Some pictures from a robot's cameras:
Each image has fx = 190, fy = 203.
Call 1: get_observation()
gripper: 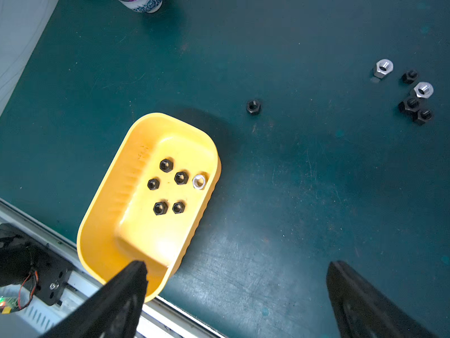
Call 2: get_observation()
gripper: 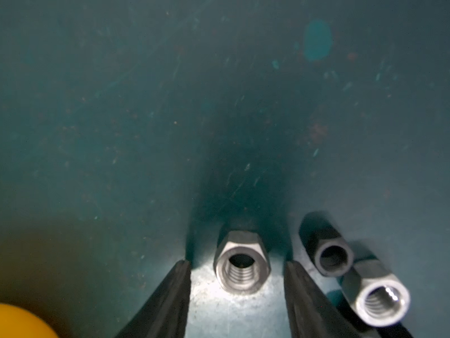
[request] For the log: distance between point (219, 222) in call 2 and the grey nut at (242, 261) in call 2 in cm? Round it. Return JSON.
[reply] {"estimate_cm": 2}
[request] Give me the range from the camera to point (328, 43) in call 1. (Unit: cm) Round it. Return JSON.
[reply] {"estimate_cm": 34}
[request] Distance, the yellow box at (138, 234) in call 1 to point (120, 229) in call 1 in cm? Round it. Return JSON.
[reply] {"estimate_cm": 4}
